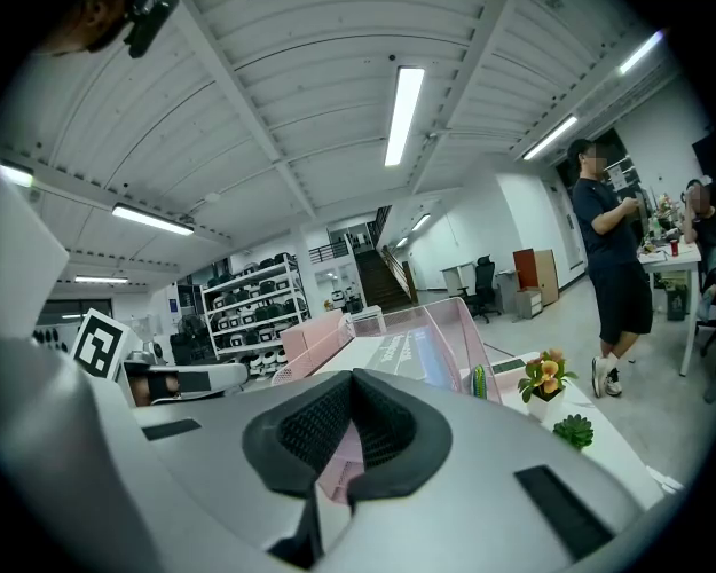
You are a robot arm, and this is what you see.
The nearer to the camera, of the notebook @ (406, 348) and pixel (330, 352), is the notebook @ (406, 348).
The nearer to the camera, of pixel (193, 292) and pixel (338, 344), is pixel (338, 344).
The nearer to the camera, of pixel (480, 300) and pixel (418, 133), is pixel (418, 133).
